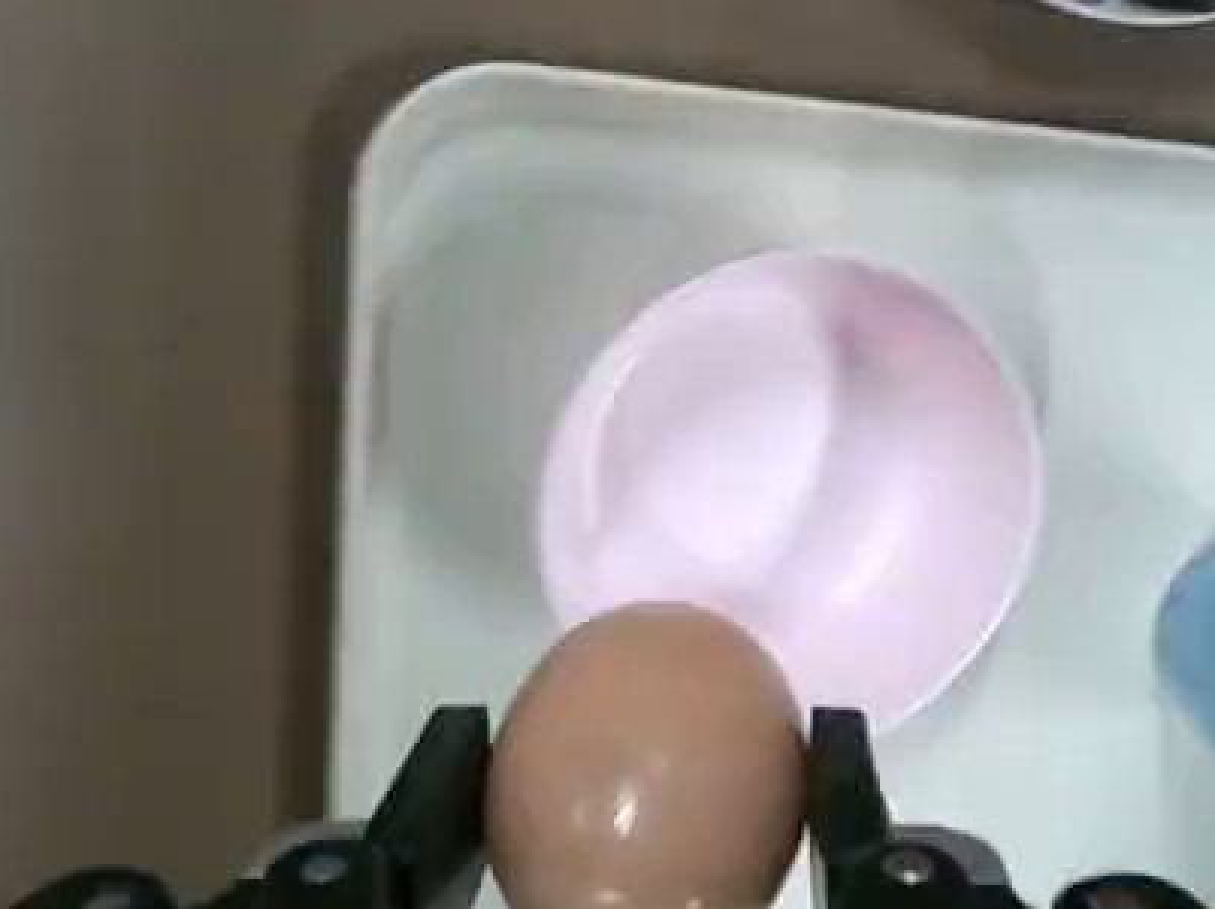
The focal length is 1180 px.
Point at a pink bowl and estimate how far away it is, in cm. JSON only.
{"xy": [802, 454], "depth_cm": 30.8}
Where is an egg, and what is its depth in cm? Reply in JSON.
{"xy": [645, 771], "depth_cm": 13.4}
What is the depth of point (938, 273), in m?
0.317
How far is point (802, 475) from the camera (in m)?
0.309
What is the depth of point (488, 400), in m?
0.294
